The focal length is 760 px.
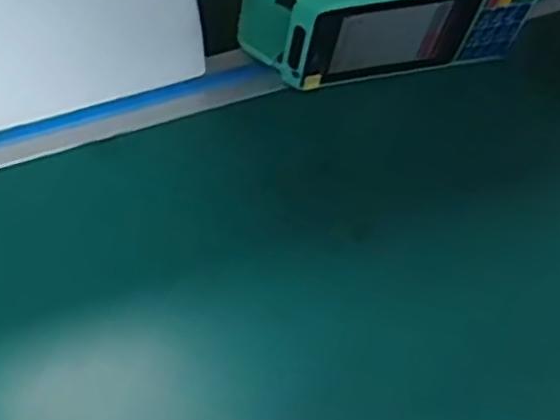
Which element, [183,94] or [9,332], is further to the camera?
[183,94]

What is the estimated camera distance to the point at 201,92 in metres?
0.466

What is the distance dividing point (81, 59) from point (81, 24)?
0.074 ft

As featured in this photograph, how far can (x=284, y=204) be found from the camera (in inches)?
18.07

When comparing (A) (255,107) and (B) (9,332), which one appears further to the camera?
(A) (255,107)

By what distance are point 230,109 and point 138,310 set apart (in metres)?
0.132

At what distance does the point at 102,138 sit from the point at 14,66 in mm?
72

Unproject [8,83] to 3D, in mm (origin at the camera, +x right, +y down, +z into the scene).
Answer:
(-167, -78, 454)

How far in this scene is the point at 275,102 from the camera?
46.5 cm

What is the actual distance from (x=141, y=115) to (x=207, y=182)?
58mm

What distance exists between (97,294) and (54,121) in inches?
4.23

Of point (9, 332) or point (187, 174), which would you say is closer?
point (9, 332)

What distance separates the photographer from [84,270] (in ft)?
1.404

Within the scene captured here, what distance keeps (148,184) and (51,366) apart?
11.6 cm

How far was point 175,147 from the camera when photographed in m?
0.453

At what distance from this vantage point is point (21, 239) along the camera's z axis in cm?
41.7

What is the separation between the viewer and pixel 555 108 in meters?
0.469

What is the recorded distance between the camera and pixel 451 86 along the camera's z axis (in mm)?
479

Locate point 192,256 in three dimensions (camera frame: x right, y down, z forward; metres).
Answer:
(-0.051, 0.027, 0.446)

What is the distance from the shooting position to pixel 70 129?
1.461 feet

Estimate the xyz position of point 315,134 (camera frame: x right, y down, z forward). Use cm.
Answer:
(2.1, -4.6, 46.7)
